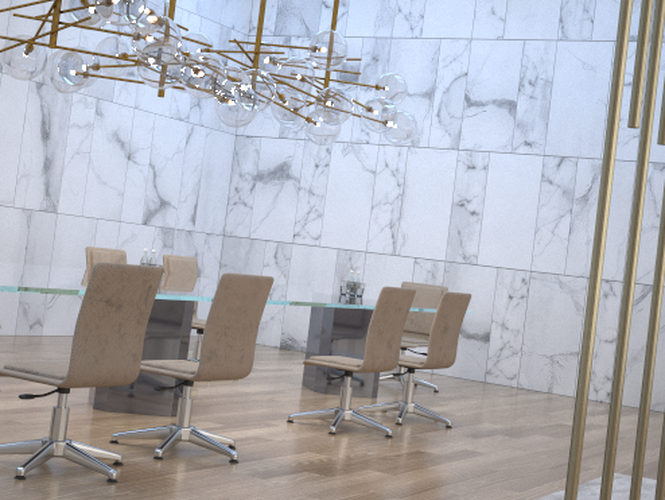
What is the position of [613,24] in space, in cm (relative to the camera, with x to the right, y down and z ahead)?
(295, -237, 1252)

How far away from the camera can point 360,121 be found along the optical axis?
45.7 feet

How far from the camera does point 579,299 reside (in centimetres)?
1251

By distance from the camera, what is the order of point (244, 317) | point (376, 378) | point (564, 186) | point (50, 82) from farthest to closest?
point (564, 186), point (376, 378), point (50, 82), point (244, 317)

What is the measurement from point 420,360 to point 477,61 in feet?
17.5

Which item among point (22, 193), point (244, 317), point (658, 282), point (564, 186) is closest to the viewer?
point (658, 282)

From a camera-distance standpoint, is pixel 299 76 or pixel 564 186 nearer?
pixel 299 76

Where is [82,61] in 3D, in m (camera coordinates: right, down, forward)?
(-1.59, -1.20, 7.55)

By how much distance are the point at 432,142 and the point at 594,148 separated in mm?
1866

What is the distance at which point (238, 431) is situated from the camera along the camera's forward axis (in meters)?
7.41

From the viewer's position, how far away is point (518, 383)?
12777 mm

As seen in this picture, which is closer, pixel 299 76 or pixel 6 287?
pixel 6 287

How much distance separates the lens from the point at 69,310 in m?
12.4

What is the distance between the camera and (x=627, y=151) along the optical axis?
40.5 feet

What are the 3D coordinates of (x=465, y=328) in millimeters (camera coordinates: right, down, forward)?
(1452, 853, 13111)

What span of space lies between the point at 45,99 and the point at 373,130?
415cm

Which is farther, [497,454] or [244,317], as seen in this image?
[497,454]

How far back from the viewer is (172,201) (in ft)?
45.2

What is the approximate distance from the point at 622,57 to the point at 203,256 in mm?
12355

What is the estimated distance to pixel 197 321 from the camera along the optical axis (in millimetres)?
10222

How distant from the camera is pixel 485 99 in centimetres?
1317

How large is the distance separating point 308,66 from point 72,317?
190 inches

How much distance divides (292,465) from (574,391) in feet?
21.7
